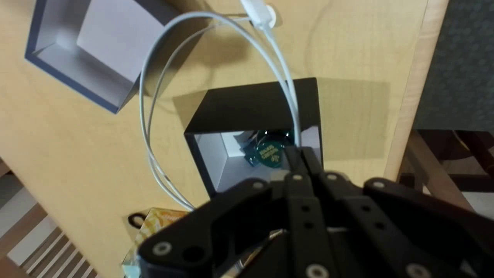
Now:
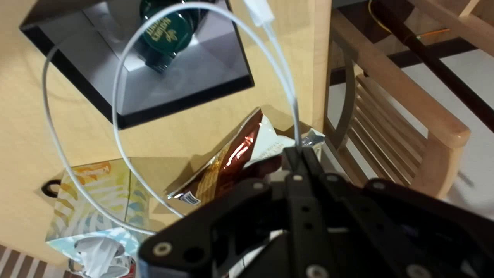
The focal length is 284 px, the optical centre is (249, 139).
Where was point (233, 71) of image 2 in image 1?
hidden
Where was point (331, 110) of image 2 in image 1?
hidden
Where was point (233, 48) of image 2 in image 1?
hidden
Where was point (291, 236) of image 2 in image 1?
on the gripper
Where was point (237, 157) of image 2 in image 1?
hidden
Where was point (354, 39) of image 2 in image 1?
[427, 164]
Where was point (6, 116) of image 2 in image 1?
[132, 161]
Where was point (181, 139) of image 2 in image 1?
hidden
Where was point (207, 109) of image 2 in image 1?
hidden
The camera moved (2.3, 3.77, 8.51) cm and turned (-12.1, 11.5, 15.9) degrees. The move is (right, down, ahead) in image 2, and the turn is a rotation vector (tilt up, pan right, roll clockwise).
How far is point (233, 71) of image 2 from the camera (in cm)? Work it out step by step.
Match in image 1: hidden, so can't triangulate
Estimated depth ~ 30.5 cm
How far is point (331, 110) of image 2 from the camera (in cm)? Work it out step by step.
Match in image 1: hidden, so can't triangulate
Estimated depth ~ 120.2 cm
